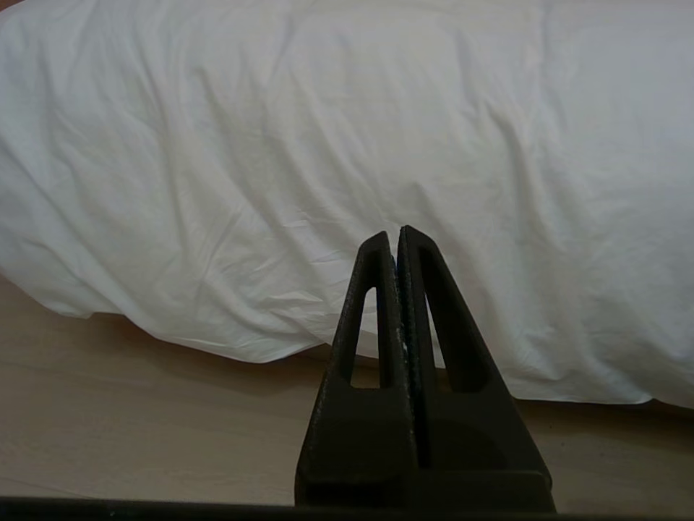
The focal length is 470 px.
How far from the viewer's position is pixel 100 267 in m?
0.630

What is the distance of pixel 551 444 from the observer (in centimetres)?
77.2

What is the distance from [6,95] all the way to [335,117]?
420mm

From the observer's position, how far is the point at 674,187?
0.445m

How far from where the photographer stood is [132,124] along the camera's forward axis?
0.565m

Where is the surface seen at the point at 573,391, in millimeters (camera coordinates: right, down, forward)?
(279, 161, 569)

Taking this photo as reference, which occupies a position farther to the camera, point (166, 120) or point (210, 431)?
point (210, 431)

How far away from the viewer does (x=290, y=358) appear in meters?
0.909

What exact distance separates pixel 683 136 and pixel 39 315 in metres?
1.155

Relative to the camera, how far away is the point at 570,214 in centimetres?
46.6

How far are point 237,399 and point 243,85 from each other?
0.551 meters

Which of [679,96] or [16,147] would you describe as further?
[16,147]

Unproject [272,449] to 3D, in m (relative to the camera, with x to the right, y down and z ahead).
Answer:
(-0.122, 0.313, 0.778)

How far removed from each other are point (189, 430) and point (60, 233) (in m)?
0.393

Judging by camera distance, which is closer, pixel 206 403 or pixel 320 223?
pixel 320 223

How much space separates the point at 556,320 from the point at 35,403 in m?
0.884

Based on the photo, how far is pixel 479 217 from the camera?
48.9 centimetres

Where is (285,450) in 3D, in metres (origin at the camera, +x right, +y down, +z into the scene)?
(-0.100, 0.315, 0.777)

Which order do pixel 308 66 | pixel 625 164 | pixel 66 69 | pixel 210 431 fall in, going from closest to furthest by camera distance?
1. pixel 625 164
2. pixel 308 66
3. pixel 66 69
4. pixel 210 431

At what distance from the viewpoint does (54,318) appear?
3.282 feet

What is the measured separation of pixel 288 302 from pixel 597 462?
57.4 cm

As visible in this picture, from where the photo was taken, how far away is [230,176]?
1.833 ft

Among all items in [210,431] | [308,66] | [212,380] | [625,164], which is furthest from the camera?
[212,380]
